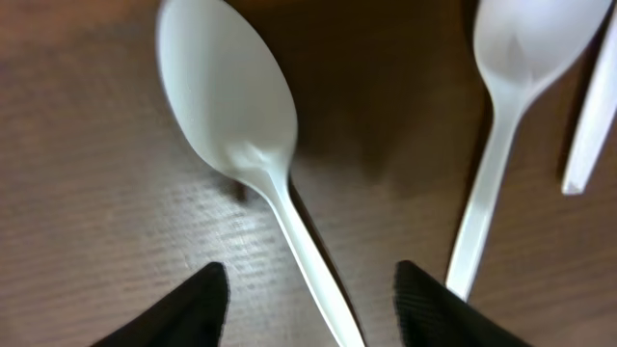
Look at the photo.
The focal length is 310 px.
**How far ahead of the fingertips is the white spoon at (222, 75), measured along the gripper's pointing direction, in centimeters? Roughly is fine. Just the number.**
3

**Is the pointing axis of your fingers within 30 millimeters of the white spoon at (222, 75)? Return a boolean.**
false

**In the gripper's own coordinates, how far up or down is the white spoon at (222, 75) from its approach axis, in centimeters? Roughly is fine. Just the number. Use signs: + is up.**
6

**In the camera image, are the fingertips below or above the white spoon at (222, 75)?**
below

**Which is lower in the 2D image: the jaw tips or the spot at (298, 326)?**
the spot at (298, 326)

